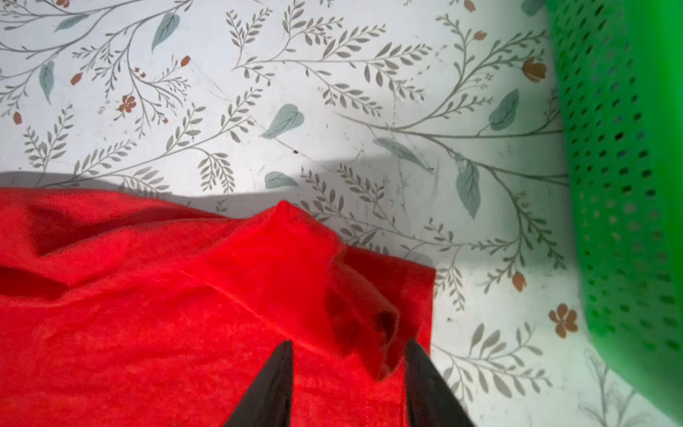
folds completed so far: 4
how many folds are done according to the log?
4 folds
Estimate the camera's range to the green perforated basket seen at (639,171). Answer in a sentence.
The green perforated basket seen at (639,171) is at a depth of 10.7 centimetres.
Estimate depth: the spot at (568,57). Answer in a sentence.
Looking through the camera, the spot at (568,57) is about 15.0 centimetres away.
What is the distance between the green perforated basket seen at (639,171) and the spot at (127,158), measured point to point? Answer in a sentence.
The green perforated basket seen at (639,171) and the spot at (127,158) sit about 28.6 centimetres from each other.
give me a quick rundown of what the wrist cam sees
A red cloth lies partly folded over itself on a pale surface printed with leafy branches and small flowers. A green perforated basket stands along the right side. Two dark gripper fingertips reach in from the bottom edge, over the cloth.
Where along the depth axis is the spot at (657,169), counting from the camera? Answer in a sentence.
Measured from the camera, the spot at (657,169) is 9.0 centimetres away.
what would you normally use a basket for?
holding or carrying things, like laundry
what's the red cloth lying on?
a pale surface with a leaf and flower print
